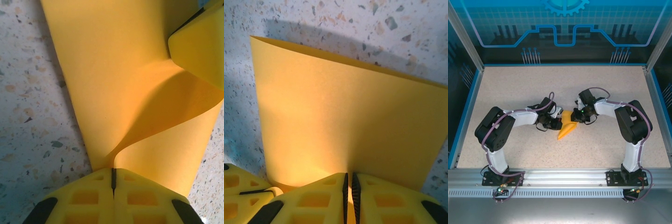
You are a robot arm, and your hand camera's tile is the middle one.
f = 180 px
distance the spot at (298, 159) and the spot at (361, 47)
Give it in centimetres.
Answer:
~7.3 centimetres
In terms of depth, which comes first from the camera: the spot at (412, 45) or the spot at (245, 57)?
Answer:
The spot at (412, 45)
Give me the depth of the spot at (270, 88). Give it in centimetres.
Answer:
~10.0 centimetres
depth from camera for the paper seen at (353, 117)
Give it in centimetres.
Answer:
~7.8 centimetres
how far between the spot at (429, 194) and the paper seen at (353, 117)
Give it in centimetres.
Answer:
~4.4 centimetres
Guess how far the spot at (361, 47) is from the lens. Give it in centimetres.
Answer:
~7.1 centimetres
